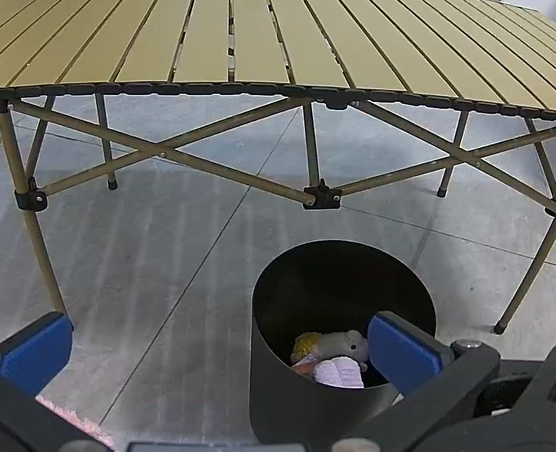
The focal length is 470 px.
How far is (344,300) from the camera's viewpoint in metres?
0.684

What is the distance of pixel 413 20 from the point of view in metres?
0.670

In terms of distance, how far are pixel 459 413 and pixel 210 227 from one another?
0.965m

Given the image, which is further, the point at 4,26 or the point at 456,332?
the point at 456,332

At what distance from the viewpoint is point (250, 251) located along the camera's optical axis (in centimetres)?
97.8

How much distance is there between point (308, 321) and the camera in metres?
0.715

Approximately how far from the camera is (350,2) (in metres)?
0.721

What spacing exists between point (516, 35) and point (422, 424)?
2.721 feet

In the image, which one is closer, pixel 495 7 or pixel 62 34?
pixel 62 34

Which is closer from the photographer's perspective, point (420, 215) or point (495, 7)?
point (495, 7)

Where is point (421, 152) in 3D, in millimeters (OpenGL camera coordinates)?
(427, 212, -1327)

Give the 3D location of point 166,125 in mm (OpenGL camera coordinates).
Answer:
(-329, 298, -1341)

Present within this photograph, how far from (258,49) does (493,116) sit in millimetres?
1349

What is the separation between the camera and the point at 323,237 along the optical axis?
102.7 centimetres

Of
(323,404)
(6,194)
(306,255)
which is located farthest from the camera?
(6,194)

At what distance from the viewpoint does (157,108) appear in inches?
55.87

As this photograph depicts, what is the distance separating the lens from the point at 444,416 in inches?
2.89

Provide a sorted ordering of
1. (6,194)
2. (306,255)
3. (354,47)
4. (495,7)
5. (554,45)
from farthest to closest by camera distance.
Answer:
(6,194) → (495,7) → (554,45) → (306,255) → (354,47)

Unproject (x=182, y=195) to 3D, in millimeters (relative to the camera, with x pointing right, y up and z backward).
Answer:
(-229, 73, -1100)

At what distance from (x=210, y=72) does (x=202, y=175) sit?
718 millimetres

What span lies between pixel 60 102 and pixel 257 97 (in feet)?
2.206

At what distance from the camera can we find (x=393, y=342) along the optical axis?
0.128 m

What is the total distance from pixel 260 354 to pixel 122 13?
0.516 m
